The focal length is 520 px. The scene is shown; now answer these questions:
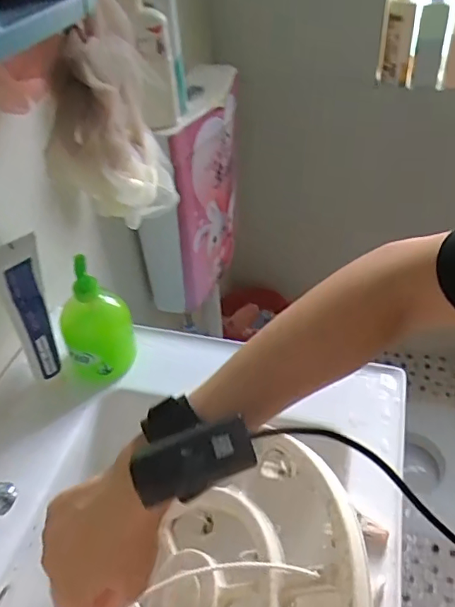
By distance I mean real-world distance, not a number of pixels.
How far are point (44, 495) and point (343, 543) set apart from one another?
304 mm

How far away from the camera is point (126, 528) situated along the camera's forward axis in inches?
13.69

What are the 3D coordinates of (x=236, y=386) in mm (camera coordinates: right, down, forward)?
(6, 57, 360)

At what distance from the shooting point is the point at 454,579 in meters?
1.201

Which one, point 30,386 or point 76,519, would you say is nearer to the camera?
point 76,519

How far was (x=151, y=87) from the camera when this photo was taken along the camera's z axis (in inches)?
28.74

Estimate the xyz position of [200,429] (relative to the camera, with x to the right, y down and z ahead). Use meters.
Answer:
(-0.016, 0.074, 0.307)

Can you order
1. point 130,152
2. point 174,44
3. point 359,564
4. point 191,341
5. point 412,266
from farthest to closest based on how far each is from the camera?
point 174,44, point 191,341, point 130,152, point 359,564, point 412,266

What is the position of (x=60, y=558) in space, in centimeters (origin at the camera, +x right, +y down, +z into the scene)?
(-10.9, 16.6, 34.6)

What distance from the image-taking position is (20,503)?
53.5 cm

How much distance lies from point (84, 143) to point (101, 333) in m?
0.226

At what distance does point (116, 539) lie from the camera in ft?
1.138

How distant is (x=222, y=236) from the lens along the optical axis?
1050 mm

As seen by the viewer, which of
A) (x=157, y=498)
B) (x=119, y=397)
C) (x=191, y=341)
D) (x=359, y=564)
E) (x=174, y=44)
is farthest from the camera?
(x=174, y=44)

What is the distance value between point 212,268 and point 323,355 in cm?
71.7

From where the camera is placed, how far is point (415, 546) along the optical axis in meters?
1.257

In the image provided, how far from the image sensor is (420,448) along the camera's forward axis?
1.437 meters

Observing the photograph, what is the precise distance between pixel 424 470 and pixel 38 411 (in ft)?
3.613

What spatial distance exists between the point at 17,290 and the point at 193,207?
43.1 cm

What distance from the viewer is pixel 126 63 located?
1.748 feet

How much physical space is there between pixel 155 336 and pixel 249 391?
1.143ft

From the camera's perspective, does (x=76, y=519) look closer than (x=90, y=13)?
Yes

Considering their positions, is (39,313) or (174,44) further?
(174,44)
